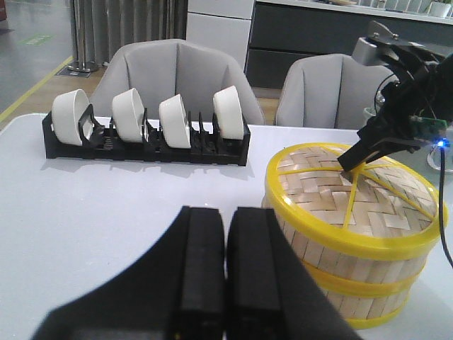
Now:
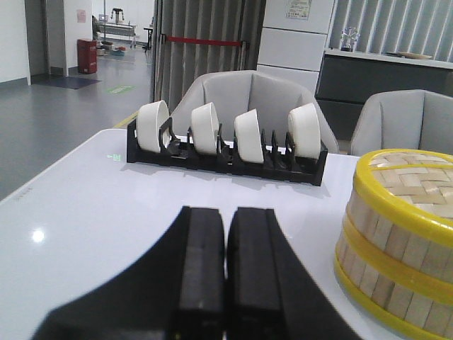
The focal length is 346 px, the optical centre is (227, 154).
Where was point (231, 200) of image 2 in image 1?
[161, 191]
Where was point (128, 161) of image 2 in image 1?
[48, 157]
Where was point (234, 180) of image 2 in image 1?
[163, 168]
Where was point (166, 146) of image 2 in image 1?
[89, 137]
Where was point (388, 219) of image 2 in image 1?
[291, 225]
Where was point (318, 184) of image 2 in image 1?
[244, 164]
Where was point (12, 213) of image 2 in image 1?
out of view
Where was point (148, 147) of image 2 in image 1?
[68, 141]
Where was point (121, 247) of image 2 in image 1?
[47, 265]
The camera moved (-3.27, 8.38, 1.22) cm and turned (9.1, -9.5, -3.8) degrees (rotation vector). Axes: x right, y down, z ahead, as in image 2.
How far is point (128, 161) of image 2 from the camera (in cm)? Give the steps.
In image 1: (48, 157)
Lens distortion: small
With the camera's turn undone = (48, 157) rotated by (-9.1, 9.5, 3.8) degrees = (112, 201)
Shift in y = 201 − 161 = 40 px
Pixels from centre = 201 − 154 = 47 px
Depth = (focal length × move down − pixels from centre × move ahead) ÷ shift = (346 × 8.38 − 47 × 1.22) ÷ 40 = (2899.48 − 57.34) ÷ 40 = 2842.14 ÷ 40 = 71.1 cm
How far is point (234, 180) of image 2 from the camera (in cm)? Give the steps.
In image 1: (163, 168)
Lens distortion: small
With the camera's turn undone = (163, 168) rotated by (-9.1, 9.5, 3.8) degrees = (218, 221)
Shift in y = 221 − 180 = 41 px
Pixels from centre = 221 − 154 = 67 px
Depth = (focal length × move down − pixels from centre × move ahead) ÷ shift = (346 × 8.38 − 67 × 1.22) ÷ 41 = (2899.48 − 81.74) ÷ 41 = 2817.74 ÷ 41 = 68.7 cm
